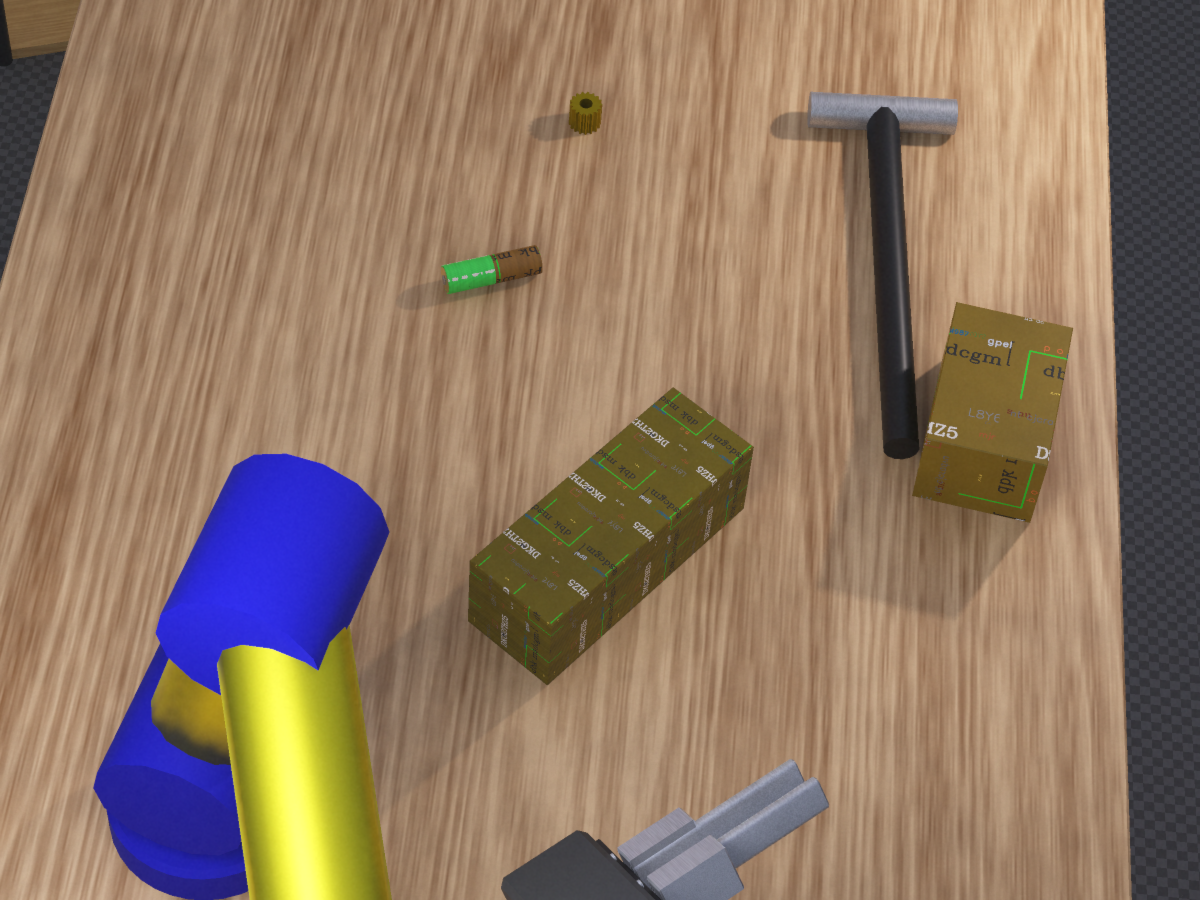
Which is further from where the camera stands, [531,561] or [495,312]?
[495,312]

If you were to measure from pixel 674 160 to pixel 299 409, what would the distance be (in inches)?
14.12

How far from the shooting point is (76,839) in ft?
5.608

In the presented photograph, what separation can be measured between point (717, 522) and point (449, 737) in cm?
23.9

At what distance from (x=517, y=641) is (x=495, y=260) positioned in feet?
1.058

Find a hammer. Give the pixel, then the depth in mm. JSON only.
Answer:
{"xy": [889, 237], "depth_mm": 2004}

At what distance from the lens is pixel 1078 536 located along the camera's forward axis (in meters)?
1.887

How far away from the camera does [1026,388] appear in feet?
6.154

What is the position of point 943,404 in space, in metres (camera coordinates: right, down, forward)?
(0.230, -0.030, 1.864)

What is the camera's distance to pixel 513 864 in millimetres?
1715

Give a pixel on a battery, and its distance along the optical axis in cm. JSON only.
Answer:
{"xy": [491, 269], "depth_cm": 197.5}

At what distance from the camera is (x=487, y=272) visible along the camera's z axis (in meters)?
1.974

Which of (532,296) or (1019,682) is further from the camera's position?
(532,296)

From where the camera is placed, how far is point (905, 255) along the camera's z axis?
6.565ft

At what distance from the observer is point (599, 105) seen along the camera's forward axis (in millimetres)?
2072

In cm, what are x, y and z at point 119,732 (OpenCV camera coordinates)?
(-28.1, 16.5, 162.5)

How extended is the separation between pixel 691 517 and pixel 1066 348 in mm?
294

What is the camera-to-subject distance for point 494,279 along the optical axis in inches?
77.90

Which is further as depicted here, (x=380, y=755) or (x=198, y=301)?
(x=198, y=301)
